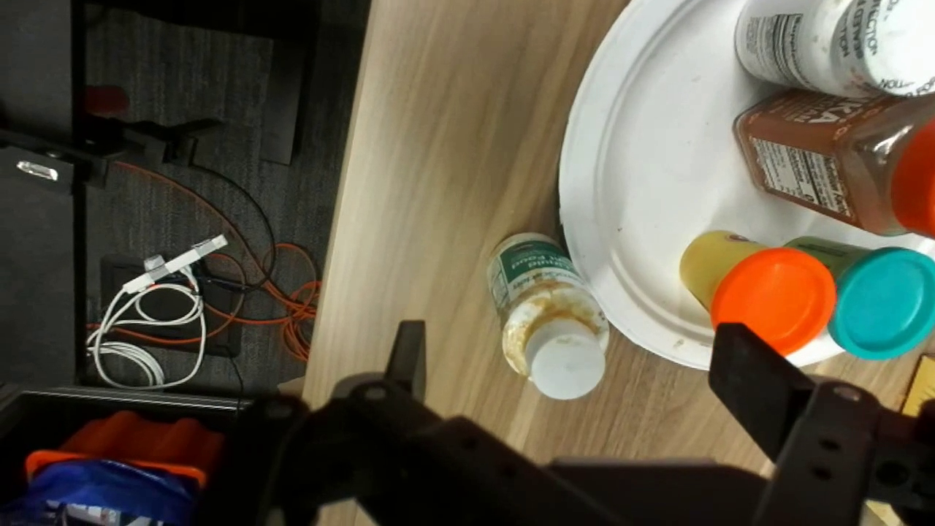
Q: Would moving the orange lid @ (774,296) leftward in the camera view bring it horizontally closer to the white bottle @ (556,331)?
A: yes
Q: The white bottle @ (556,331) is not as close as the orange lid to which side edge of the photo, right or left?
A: right
